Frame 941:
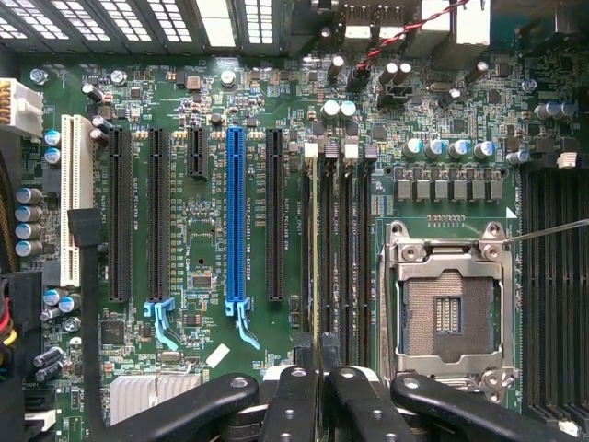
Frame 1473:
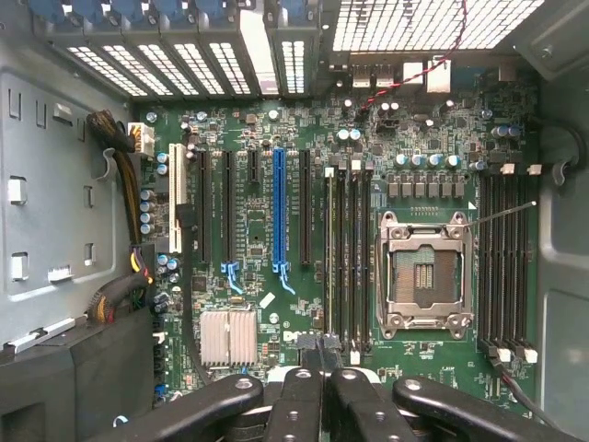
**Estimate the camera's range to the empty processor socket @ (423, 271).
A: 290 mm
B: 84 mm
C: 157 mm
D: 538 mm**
A

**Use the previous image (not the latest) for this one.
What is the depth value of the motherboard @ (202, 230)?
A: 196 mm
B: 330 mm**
A

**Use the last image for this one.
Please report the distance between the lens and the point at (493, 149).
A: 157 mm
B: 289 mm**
B

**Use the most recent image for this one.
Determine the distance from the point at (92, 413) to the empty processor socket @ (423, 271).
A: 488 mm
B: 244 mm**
B

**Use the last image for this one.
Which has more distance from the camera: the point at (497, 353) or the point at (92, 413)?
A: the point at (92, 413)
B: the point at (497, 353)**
B

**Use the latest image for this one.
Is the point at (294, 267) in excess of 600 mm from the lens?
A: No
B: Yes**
A

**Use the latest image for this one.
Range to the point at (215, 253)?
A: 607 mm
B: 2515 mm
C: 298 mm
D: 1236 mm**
C

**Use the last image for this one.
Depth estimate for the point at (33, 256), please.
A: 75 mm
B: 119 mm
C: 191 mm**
C

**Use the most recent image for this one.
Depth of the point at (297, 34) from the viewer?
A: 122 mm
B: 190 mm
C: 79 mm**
B

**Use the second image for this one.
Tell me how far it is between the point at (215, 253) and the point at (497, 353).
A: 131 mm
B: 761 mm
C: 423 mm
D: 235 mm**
D

